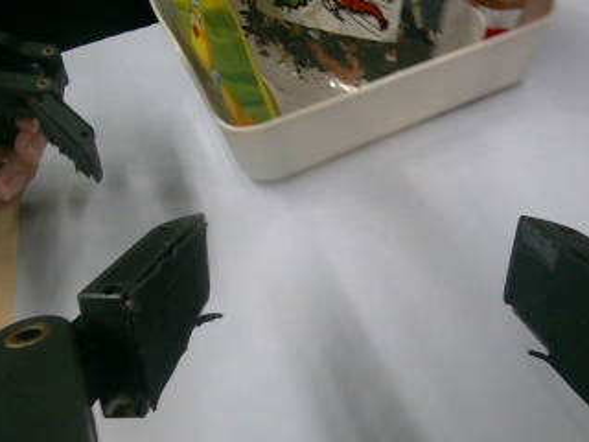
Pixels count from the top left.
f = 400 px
Prompt: Distance of the spot at pixel (x=446, y=46) from the lens (millimetres)?
Response: 231

Prompt: how far away is the spot at pixel (x=451, y=197) from the camera in this shot
(in millimetres)
Response: 222

Prompt: Measure how far the spot at pixel (x=19, y=214) and the spot at pixel (x=372, y=162) are from each other. (in millimetres)
Response: 239

Prompt: Would you say the spot at pixel (x=155, y=389) sits under 40 mm away from the camera?
Response: No.

Prompt: From where this photo was taken, how far away is the spot at pixel (x=372, y=162) (millimetres)?
Response: 249

Prompt: How far away does the spot at pixel (x=19, y=214) sit from the point where this was shot (millimetres)?
Response: 281

Prompt: Give me the range from the camera to the spot at pixel (x=199, y=185). (in millimetres)
Response: 264

Prompt: How far back from the lens is the spot at pixel (x=464, y=100) (millimetres)?
Response: 258

